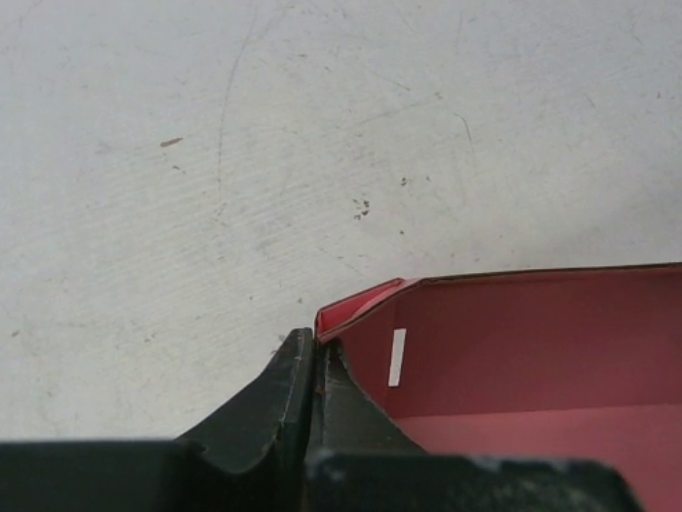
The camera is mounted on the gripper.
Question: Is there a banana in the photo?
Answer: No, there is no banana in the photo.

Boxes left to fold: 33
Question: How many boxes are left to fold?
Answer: There are 33 boxes left to fold.

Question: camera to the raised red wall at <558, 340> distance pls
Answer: 0.222 metres

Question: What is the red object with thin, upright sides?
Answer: A red box

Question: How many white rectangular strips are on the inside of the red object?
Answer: There is one white rectangular strip.

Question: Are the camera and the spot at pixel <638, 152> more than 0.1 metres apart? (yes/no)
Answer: yes

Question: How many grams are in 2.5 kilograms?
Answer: There are 2,500 grams in 2.5 kilograms.

